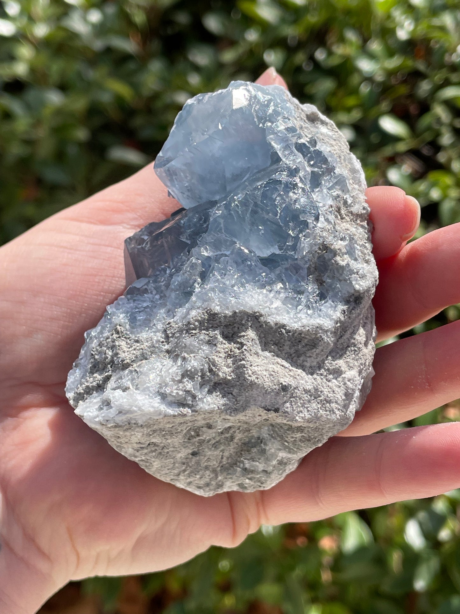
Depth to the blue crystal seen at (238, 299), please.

0.203 m

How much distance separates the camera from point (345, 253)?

0.212 m

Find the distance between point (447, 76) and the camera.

0.281 m

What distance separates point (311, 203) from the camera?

0.211 m

